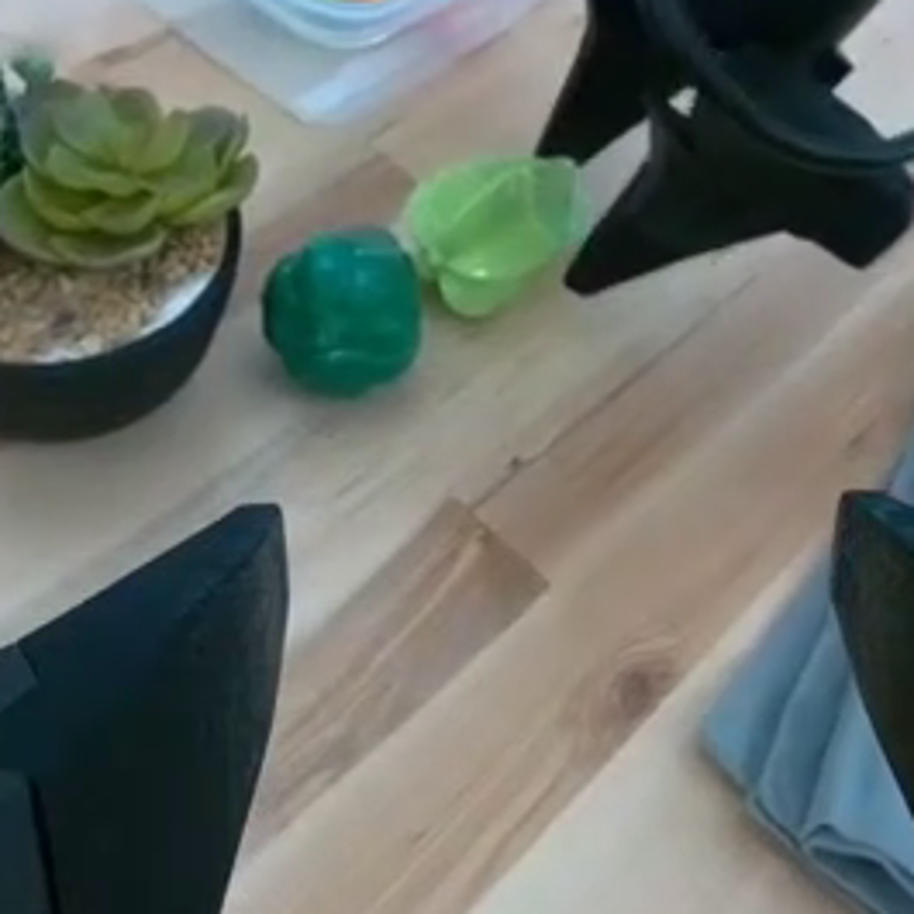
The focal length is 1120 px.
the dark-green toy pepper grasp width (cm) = 4.6
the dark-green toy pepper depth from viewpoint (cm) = 32.2
